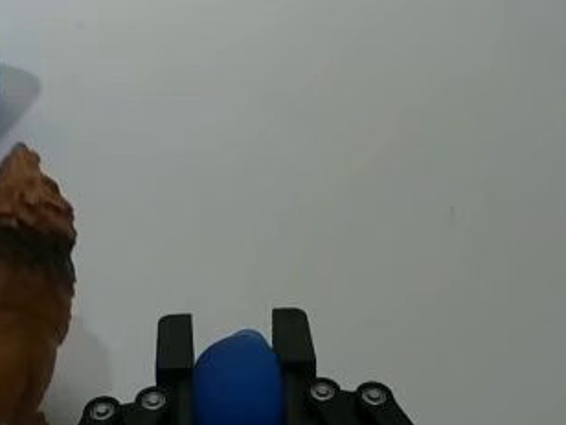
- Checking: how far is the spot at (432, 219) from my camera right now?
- Looking through the camera, the spot at (432, 219) is about 270 millimetres away.
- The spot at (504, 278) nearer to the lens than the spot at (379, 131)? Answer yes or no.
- yes
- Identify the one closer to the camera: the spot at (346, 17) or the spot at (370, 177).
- Of the spot at (346, 17) and the spot at (370, 177), nearest the camera position is the spot at (370, 177).
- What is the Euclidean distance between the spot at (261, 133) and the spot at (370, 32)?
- In the real scene, the spot at (261, 133) and the spot at (370, 32) are separated by 99 millimetres, point to point.
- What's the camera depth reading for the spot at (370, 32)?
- The estimated depth of the spot at (370, 32) from the camera is 354 millimetres.
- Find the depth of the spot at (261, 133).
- The spot at (261, 133) appears at a camera distance of 291 millimetres.
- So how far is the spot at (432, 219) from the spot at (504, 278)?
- The real-world distance between the spot at (432, 219) and the spot at (504, 278) is approximately 32 millimetres.
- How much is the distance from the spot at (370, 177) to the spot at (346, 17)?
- distance from the spot at (370, 177) to the spot at (346, 17) is roughly 116 millimetres
